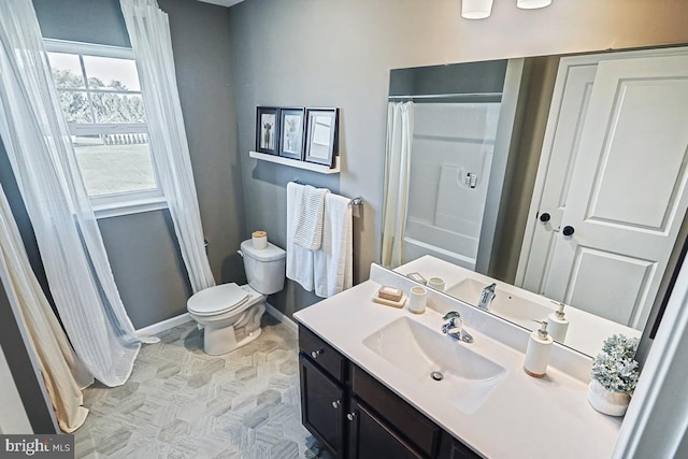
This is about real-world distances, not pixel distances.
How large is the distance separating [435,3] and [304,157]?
1.08m

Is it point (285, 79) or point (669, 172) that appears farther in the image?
point (285, 79)

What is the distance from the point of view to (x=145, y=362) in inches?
94.0

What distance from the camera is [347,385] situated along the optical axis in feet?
4.46

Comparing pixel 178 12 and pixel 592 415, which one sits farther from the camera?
pixel 178 12

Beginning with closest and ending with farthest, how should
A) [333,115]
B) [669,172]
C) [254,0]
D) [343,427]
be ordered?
[669,172] < [343,427] < [333,115] < [254,0]

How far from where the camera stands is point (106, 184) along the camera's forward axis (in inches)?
91.2

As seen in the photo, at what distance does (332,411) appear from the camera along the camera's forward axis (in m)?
1.48

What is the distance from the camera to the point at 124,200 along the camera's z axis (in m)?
2.38

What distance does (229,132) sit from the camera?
2705 millimetres

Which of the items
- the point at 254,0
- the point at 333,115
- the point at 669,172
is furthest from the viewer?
the point at 254,0

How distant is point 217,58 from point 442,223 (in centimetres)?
208

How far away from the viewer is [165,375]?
7.47 ft

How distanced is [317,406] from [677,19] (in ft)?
6.00

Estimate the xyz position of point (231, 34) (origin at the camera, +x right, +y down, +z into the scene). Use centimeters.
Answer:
(-83, -144, 249)

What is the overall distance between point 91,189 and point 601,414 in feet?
9.46

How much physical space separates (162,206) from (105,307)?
2.55 feet

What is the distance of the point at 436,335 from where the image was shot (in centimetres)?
141

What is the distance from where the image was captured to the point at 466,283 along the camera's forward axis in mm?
1498

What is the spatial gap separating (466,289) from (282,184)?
1.50m

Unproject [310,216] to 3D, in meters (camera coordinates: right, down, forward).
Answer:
(-0.21, -0.08, 2.10)

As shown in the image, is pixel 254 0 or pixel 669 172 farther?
pixel 254 0

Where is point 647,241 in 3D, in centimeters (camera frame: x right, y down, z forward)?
(90, 4, 101)
